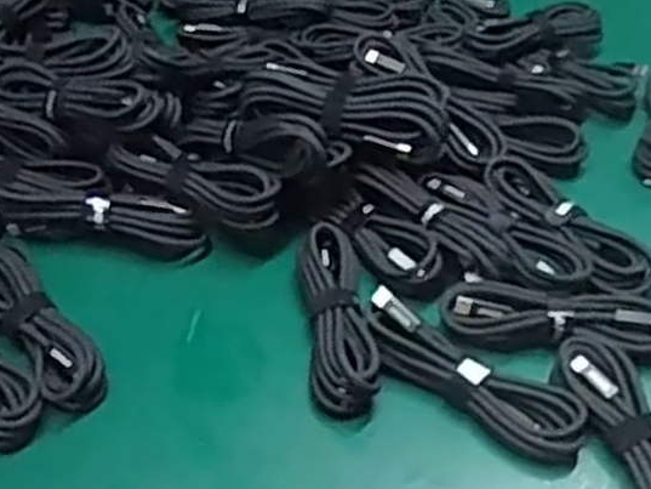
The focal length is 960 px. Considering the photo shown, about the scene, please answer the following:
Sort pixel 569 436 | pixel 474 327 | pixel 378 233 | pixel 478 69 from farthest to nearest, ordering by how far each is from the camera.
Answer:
pixel 478 69, pixel 378 233, pixel 474 327, pixel 569 436

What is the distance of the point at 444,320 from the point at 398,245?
0.061m

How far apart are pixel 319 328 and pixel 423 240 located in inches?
3.07

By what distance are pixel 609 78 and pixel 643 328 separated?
216mm

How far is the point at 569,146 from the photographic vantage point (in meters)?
0.565

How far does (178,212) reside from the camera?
1.694ft

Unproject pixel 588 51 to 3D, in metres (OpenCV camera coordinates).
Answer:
(0.184, -0.135, 0.678)

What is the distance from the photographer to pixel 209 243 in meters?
0.522

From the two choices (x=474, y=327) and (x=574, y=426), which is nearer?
(x=574, y=426)

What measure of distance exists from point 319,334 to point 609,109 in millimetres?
289

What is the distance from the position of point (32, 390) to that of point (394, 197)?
213mm

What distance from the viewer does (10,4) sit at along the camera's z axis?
0.647 metres

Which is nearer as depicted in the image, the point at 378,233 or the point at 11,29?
the point at 378,233

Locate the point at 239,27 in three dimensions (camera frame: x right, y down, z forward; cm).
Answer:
(-6.0, -15.0, 66.3)

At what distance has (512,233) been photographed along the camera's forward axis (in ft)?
1.672

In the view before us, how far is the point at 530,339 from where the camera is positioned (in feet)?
1.502

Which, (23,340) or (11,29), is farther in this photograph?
(11,29)

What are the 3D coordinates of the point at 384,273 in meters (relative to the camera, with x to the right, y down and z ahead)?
(0.030, 0.015, 0.492)

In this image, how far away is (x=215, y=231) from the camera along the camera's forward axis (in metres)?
0.525

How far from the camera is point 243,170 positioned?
0.504 meters

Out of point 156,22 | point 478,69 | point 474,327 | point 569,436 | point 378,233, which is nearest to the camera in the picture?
point 569,436

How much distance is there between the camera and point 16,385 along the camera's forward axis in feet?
1.403

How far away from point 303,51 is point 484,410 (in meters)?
0.311
